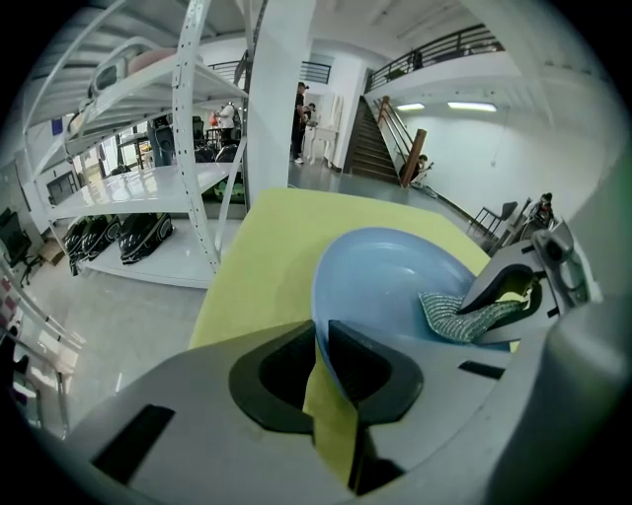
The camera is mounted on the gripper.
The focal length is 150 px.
The z-distance from the camera to the spot at x=374, y=190 is 217.6 cm.
The spot at x=252, y=241 and the spot at x=319, y=157 differ in depth, and the closer of them is the spot at x=252, y=241.
Between the spot at x=256, y=161 and the spot at x=407, y=321, the one more in the foreground is the spot at x=407, y=321.
The actual distance between the spot at x=374, y=190 and the spot at x=407, y=321 is close to 240.3 cm.
The estimated distance from the spot at x=256, y=161 to the spot at x=319, y=157 is 311.3 cm.
In this image, the depth of the spot at x=383, y=268 is roughly 18.2 cm.
Straight-line distance, the spot at x=310, y=286 to the spot at x=252, y=241: 10.7 cm.
